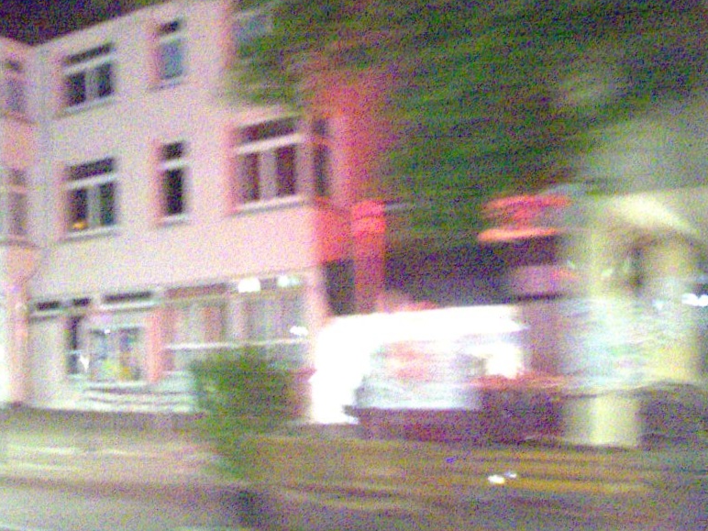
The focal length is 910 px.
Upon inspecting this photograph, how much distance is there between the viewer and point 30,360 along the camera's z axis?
27502 millimetres

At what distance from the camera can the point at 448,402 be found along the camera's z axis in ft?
39.0

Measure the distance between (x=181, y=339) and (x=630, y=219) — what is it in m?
16.1

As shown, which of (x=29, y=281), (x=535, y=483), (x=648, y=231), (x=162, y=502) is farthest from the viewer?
(x=29, y=281)

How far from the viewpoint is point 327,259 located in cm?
2347

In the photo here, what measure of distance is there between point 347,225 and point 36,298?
1031 cm

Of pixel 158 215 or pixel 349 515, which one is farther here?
pixel 158 215

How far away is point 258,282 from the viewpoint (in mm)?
23911

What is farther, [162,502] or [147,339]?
[147,339]

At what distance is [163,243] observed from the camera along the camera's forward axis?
25.2 m

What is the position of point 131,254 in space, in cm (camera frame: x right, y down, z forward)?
(-637, -35, 2575)

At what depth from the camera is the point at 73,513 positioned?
9387 millimetres

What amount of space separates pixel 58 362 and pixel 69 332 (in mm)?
1009

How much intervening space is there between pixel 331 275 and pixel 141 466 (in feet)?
31.9

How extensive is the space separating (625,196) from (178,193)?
64.6 feet

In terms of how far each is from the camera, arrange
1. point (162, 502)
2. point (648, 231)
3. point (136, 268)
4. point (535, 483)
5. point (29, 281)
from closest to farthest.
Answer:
point (535, 483)
point (162, 502)
point (648, 231)
point (136, 268)
point (29, 281)

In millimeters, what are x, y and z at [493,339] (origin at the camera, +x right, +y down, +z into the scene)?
(3879, 2093, 26766)

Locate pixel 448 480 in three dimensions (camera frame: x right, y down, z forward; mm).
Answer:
(685, 1552, 6845)

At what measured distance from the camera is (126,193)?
2606 centimetres

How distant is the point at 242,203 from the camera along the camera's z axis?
80.9 feet

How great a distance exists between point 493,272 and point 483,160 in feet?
46.6

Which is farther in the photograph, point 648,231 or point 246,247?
point 246,247

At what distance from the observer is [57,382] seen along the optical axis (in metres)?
26.9
